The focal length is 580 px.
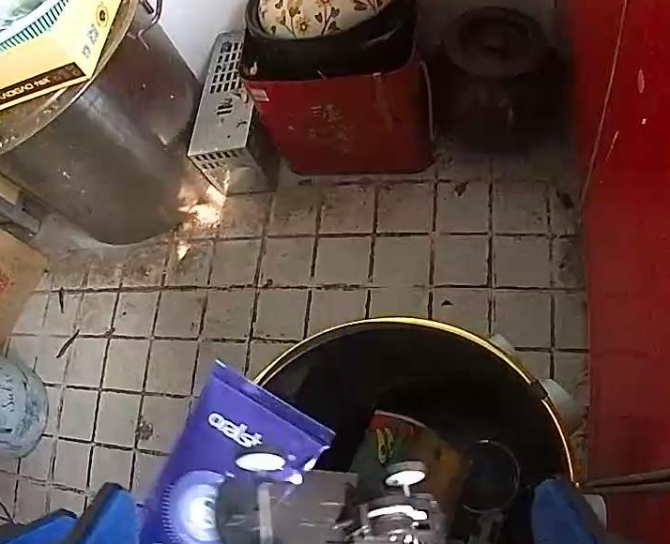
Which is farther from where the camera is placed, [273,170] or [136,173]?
[273,170]

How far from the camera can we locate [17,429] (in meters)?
0.94

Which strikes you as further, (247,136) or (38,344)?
(38,344)

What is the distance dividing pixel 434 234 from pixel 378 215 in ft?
0.35

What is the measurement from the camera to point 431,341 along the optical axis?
39.4 cm

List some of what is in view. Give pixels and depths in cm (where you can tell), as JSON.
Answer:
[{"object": "black toy car", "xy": [345, 536]}, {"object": "tube", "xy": [205, 503]}, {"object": "bin", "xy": [542, 409], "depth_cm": 34.1}]

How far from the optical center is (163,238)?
1.10m

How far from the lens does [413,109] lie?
86.3cm

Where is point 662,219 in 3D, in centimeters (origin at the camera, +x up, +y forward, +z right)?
(4.5, 38.6, 24.7)

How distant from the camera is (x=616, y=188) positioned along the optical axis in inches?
21.49

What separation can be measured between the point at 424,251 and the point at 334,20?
406mm

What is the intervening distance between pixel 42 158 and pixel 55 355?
1.446ft

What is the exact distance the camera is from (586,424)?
73.5 centimetres

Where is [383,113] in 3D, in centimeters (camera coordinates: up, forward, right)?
(24.5, 85.9, 7.3)

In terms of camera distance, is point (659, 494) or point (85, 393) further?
point (85, 393)

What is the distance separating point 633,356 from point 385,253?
0.54 metres

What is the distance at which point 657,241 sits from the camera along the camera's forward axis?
1.322 feet

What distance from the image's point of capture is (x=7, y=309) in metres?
1.10
